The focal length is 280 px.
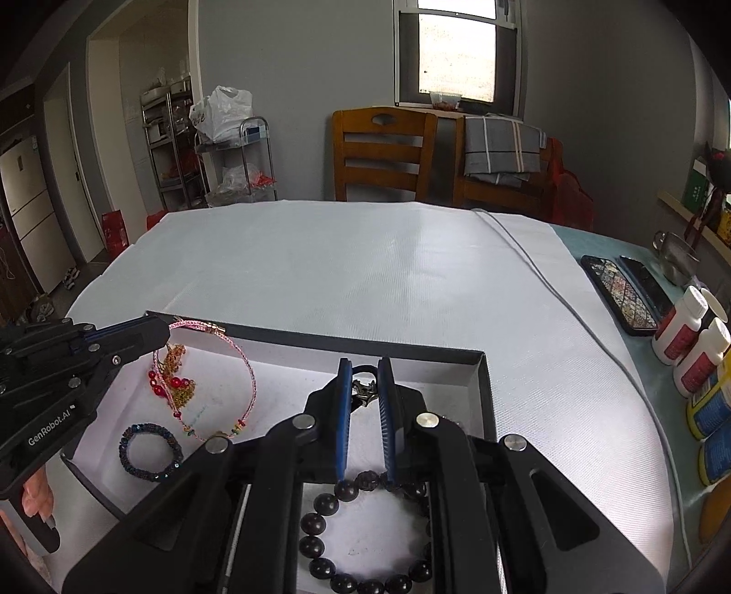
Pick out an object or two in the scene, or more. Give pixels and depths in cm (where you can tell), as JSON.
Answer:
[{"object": "black bead bracelet", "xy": [329, 539]}, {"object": "blue bead bracelet", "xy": [146, 450]}, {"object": "small metal charm", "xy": [363, 391], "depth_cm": 12.3}, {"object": "pink cord bracelet", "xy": [242, 366]}, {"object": "grey cable", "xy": [574, 314]}, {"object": "shallow grey box", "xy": [484, 393], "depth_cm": 15.7}]

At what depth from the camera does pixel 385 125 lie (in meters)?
0.922

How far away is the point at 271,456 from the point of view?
2.45 inches

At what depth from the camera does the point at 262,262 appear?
334 mm

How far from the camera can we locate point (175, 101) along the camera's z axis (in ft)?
4.684

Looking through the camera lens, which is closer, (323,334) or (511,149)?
(323,334)

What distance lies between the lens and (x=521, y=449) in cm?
6.0

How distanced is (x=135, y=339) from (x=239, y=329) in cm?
9.0

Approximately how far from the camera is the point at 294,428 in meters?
0.074

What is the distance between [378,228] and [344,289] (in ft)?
0.454

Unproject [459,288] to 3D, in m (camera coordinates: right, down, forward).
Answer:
(0.104, -0.012, 0.287)

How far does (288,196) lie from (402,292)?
1.117 meters

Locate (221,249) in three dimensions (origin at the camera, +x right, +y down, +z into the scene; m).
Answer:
(-0.203, -0.073, 0.366)

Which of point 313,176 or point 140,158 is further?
point 140,158

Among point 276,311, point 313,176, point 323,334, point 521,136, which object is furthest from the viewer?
point 313,176

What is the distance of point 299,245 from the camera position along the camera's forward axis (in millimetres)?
361

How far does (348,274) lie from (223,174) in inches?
43.22

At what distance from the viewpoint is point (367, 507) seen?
0.133 m
